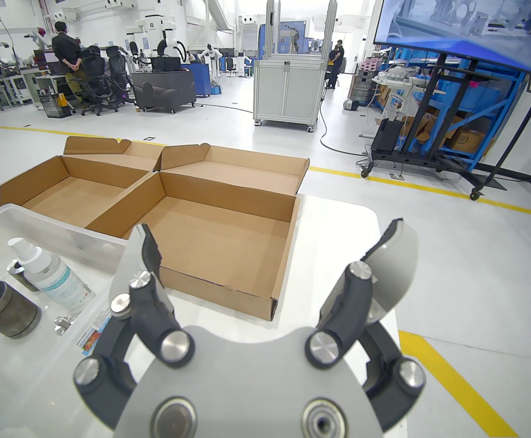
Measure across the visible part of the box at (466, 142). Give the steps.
True span ~ 19.4 cm
Edges: (464, 152), (469, 129)
Span in pixels = sqrt((469 - 464)**2 + (152 - 129)**2) = 24 px
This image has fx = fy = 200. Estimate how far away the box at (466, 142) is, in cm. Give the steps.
Distance from the camera = focal length * true span / span in pixels = 200 * 19.4 / 24 = 161.7 cm
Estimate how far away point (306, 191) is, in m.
1.484
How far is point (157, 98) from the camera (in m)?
3.162
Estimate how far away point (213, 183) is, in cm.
42.1
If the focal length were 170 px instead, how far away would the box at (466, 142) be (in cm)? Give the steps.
Distance from the camera = focal length * true span / span in pixels = 170 * 19.4 / 24 = 137.4 cm
